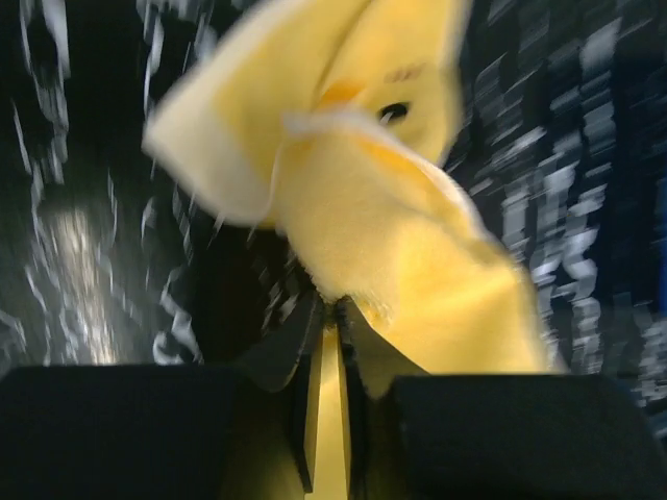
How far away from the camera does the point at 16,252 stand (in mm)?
202

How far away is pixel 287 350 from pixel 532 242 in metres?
0.288

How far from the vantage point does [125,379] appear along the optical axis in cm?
3.5

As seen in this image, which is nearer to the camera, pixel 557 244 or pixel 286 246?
pixel 286 246

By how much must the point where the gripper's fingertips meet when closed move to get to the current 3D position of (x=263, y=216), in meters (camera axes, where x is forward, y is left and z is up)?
(0.094, 0.041, 0.042)

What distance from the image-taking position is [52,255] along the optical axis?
8.18 inches

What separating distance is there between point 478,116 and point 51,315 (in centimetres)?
29.2

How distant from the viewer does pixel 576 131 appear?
320 mm

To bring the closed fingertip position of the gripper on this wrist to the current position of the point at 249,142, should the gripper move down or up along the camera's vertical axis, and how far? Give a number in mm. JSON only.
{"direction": "up", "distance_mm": 83}

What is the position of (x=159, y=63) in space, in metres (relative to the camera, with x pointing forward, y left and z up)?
(0.209, 0.091, 0.099)

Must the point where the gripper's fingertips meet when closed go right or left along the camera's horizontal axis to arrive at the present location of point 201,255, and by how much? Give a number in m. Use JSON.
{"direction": "left", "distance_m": 0.075}

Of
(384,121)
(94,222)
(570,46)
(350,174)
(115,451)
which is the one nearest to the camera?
(115,451)

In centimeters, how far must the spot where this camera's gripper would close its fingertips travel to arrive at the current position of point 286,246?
10.9

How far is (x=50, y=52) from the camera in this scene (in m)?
0.192

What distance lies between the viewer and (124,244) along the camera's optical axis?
0.718 feet

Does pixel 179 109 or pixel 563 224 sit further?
pixel 563 224

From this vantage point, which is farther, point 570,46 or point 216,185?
point 570,46

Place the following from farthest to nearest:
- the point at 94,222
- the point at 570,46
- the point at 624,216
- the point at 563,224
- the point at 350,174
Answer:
the point at 624,216, the point at 563,224, the point at 570,46, the point at 94,222, the point at 350,174

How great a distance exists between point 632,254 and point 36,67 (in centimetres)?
46.4

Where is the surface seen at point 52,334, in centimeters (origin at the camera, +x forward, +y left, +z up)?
(21.4, 15.1, -4.3)

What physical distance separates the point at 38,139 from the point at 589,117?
0.375m

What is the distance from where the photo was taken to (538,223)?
12.75 inches

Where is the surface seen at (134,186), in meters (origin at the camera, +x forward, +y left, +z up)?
(0.216, 0.107, 0.036)

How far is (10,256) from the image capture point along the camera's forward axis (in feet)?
0.660

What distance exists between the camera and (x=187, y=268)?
0.765 ft

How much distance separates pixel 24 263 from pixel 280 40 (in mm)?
179

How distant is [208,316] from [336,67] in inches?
6.44
